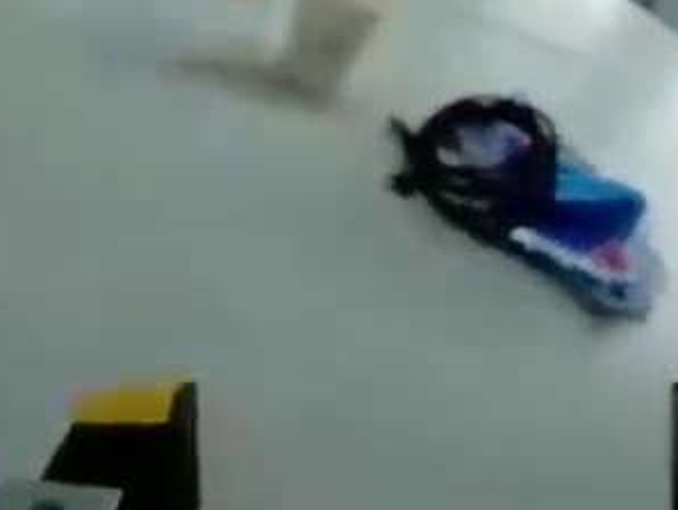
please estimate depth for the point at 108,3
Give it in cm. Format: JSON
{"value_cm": 31.5}
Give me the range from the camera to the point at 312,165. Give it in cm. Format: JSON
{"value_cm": 30.0}
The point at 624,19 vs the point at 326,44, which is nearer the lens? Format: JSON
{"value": "point at 326,44"}
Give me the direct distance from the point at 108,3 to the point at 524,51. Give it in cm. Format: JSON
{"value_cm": 46.5}
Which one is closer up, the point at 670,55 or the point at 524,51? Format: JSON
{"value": "point at 524,51"}
